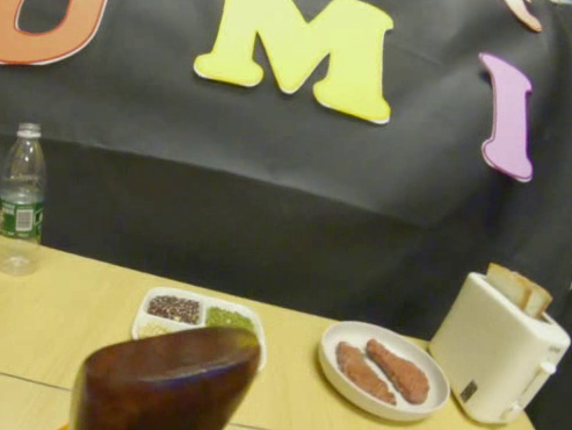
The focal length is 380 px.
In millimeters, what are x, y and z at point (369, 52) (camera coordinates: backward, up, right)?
(-657, 348, 196)

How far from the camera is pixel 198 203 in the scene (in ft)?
2.037

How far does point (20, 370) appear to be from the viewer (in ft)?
0.778

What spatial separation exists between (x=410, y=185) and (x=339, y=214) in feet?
0.533

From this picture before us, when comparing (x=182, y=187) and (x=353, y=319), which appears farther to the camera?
(x=353, y=319)

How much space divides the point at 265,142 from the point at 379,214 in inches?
9.92

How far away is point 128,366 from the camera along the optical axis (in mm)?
52

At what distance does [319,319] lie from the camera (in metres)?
0.572

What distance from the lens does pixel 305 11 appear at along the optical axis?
62.2 centimetres

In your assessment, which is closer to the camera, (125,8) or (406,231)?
(125,8)

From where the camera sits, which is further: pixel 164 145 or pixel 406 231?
pixel 406 231

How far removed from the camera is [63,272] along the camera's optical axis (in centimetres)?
45.2

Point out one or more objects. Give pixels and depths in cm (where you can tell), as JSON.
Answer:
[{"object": "toaster", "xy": [498, 342]}, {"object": "dark wooden spoon", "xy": [158, 413], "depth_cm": 4.7}, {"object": "wooden table", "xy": [33, 320], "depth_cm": 31.7}, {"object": "water bottle", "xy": [21, 198]}]

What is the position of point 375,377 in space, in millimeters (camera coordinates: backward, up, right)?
(-422, -212, 128)

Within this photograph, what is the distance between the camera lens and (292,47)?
62.5 cm

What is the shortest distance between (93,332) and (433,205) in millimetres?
645

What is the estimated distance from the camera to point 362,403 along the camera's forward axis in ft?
1.189

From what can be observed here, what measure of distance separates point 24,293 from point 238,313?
0.282 m
